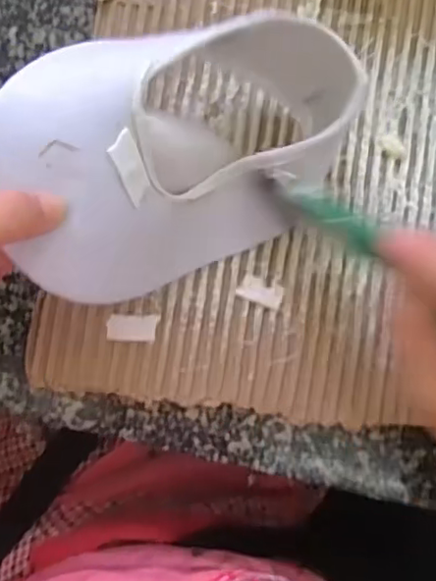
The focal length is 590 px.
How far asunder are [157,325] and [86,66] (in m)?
0.131

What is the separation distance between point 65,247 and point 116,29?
5.16 inches

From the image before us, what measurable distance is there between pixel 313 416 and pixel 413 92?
0.181 m

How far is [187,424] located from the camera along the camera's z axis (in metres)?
0.312

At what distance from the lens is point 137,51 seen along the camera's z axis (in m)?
0.236

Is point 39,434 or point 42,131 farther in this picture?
point 39,434

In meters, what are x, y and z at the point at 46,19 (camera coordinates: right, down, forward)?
(-0.090, -0.143, 0.299)

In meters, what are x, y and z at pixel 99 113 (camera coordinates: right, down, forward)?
(-0.047, -0.071, 0.231)

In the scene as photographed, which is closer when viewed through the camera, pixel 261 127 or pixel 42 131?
pixel 42 131

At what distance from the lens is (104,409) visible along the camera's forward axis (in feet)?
1.011

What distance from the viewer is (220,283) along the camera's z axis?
30.6cm

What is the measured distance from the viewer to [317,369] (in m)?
0.313

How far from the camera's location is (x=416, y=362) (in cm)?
23.2

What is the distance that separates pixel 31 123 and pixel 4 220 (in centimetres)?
4.2

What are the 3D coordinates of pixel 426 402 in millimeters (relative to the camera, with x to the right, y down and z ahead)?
(83, 44, 241)

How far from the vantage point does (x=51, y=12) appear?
0.299 meters

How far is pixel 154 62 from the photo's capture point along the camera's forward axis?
0.234m

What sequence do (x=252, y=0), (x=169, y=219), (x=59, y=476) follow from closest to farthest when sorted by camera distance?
1. (x=169, y=219)
2. (x=252, y=0)
3. (x=59, y=476)

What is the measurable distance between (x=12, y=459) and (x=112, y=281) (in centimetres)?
22.4

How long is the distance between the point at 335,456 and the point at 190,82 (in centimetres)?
20.9

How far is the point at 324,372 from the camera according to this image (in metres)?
0.313

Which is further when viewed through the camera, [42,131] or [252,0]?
[252,0]

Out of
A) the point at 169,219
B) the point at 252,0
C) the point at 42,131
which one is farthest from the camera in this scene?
the point at 252,0
